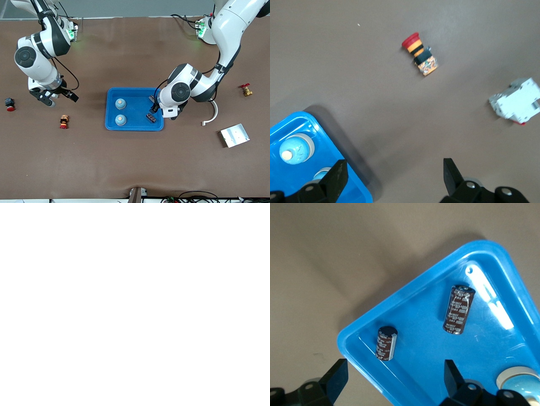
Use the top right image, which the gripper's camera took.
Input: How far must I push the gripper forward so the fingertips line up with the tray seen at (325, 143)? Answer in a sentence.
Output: In the pointing direction, the distance still to close between the jaws and the tray seen at (325, 143) is 19.8 cm.
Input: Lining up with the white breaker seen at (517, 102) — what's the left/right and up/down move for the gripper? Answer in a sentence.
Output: In its own frame, the gripper should go toward the white breaker seen at (517, 102) by 22.2 cm right and 4.3 cm up.
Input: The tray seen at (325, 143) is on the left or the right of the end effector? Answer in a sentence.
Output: Measured against the claw, the tray seen at (325, 143) lies left.
